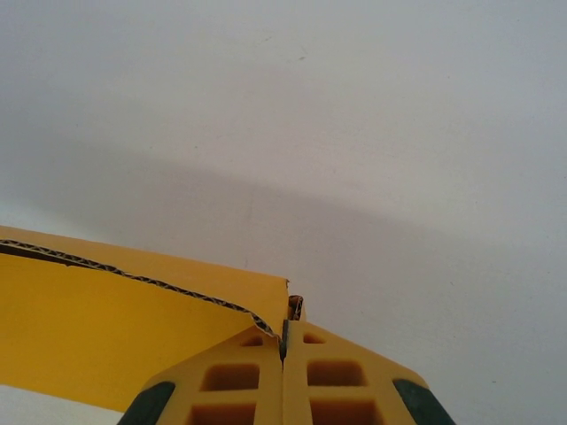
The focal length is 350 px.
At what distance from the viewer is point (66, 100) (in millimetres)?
285

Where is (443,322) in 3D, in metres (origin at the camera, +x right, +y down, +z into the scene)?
(0.090, 0.063, 0.197)

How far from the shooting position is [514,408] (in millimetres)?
177

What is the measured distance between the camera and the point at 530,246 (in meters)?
0.211

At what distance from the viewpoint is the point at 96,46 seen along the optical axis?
30.9cm

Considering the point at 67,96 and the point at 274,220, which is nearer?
the point at 274,220

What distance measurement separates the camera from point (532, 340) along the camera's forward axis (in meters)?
0.190

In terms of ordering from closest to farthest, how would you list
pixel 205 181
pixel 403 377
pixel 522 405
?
pixel 403 377 → pixel 522 405 → pixel 205 181

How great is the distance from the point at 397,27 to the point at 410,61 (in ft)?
0.132

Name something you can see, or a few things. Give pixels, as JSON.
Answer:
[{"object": "paper box", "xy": [97, 328]}]

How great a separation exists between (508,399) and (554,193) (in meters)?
0.133

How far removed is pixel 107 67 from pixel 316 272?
0.252 metres

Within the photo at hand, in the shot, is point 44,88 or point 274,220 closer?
point 274,220

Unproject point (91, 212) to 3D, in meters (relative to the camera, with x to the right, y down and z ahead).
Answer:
(-0.135, 0.001, 0.240)

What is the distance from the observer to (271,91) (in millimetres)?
275

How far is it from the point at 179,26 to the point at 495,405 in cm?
36.6

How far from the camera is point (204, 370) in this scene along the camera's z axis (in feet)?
0.221

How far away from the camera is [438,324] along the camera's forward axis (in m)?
0.196
